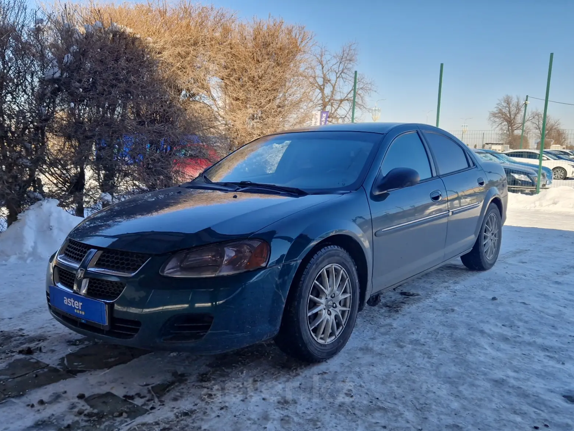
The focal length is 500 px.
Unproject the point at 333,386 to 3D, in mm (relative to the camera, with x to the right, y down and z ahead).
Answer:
(256, 955, 2822)

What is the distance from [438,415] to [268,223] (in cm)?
132

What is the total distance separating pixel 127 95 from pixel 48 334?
465cm

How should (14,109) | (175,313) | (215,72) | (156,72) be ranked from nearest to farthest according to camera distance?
(175,313), (14,109), (156,72), (215,72)

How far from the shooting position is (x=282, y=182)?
12.1ft

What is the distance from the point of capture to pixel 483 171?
5.24 m

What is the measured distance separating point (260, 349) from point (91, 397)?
110cm

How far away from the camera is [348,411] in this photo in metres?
2.56

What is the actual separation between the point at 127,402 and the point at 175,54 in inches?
431

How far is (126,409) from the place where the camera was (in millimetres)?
2553

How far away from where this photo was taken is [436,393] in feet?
9.08

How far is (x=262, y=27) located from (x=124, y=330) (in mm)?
13201

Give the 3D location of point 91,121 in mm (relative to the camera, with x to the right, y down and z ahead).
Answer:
(-2694, -1292, 6911)

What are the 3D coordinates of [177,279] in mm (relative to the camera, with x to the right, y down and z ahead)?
(-565, 327, 2587)

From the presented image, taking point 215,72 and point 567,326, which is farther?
point 215,72

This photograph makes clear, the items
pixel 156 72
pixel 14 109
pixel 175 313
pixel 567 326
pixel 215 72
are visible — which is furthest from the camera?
pixel 215 72

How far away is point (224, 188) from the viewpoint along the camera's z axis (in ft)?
12.4

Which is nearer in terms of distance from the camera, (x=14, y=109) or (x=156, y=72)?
(x=14, y=109)

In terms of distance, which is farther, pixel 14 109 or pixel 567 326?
pixel 14 109

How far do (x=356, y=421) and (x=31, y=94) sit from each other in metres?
5.80

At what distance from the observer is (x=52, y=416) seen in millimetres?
2479

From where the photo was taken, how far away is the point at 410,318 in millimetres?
3960

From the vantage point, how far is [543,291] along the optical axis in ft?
15.6
